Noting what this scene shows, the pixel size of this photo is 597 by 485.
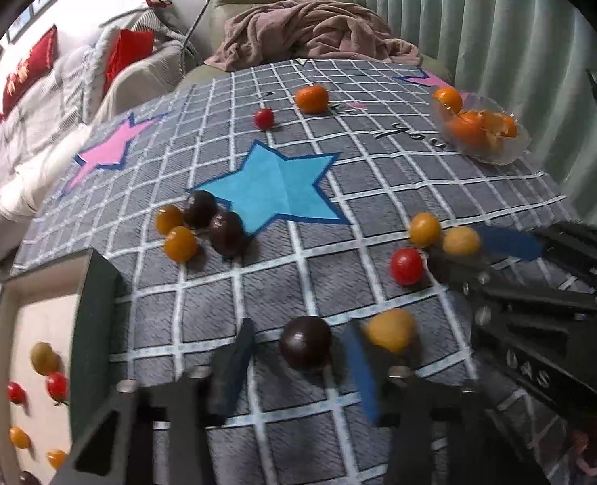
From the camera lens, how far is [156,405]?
59 mm

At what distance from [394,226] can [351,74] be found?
34.8cm

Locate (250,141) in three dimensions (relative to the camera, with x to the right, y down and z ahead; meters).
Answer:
(-0.049, -0.103, 0.236)

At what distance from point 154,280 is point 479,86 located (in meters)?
0.987

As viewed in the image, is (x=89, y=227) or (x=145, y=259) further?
(x=89, y=227)

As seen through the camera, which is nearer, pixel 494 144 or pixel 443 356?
pixel 443 356

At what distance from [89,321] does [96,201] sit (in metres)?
0.177

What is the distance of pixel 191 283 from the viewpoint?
146 millimetres

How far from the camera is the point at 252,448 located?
89mm

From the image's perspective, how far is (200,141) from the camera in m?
0.250

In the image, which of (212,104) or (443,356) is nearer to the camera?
(443,356)

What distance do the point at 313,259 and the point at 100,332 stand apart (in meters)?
0.151

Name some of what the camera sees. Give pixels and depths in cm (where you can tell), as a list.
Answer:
- box (27, 372)
- grey checked tablecloth (281, 283): 14.2 cm
- dark purple tomato (305, 342): 10.3 cm

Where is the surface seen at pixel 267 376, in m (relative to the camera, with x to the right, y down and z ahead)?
(-0.016, 0.067, 0.112)

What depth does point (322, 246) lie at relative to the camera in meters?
0.154

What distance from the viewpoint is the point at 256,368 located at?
115mm

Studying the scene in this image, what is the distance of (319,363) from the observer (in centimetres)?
10.4

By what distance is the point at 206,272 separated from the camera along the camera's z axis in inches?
5.93
